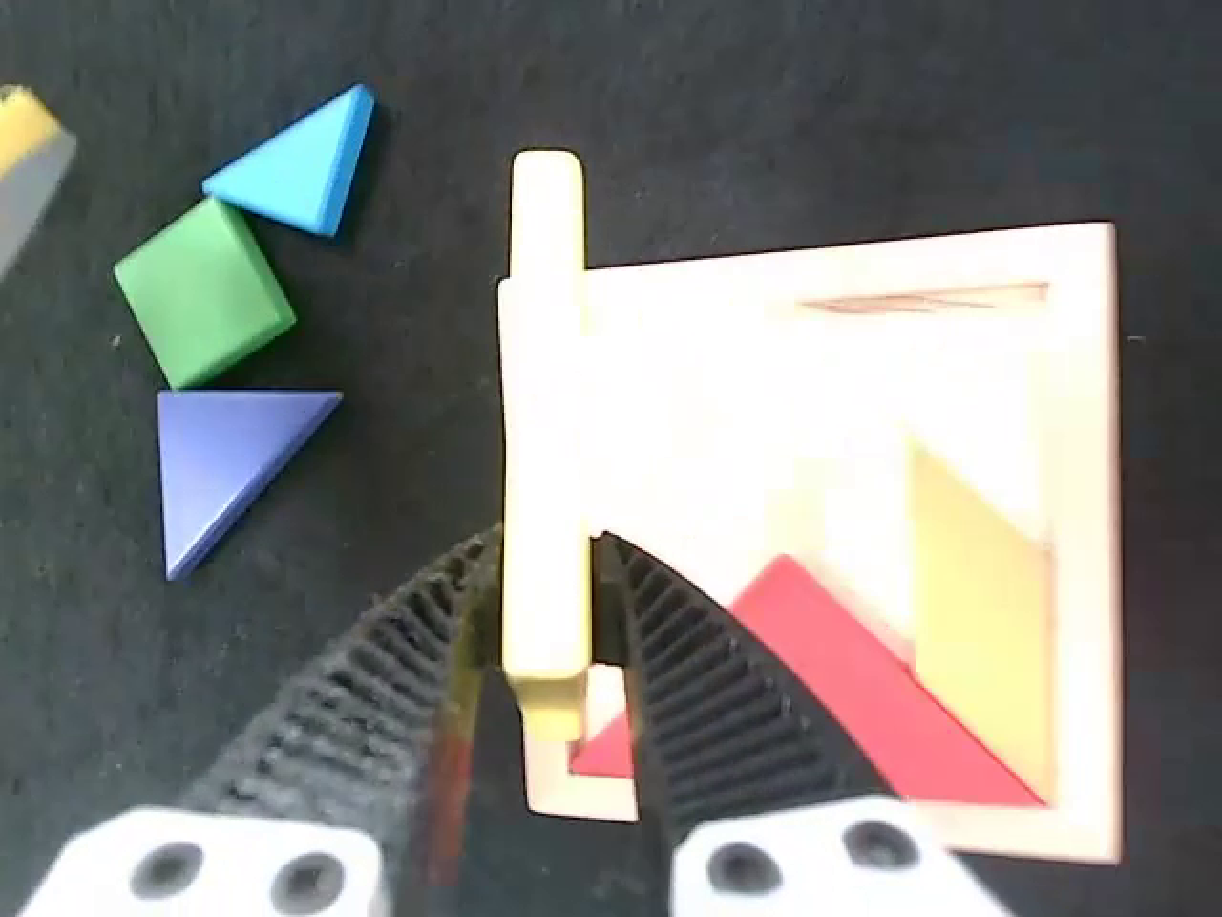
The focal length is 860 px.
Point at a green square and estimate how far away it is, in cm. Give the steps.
Location: (205, 297)
Edge pixels: (165, 228), (238, 360)
Size in pixels = sqrt((238 - 165)^2 + (360 - 228)^2) = 151 px
Actual size: about 3.9 cm
Depth = focal length * actual size / size in pixels = 860 * 3.9 / 151 = 22.2 cm
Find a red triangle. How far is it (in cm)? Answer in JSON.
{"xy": [923, 749], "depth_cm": 17.9}
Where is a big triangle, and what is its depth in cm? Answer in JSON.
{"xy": [226, 440], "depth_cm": 22.2}
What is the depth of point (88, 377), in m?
0.239
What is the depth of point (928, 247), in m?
0.177
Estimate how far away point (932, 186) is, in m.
0.179
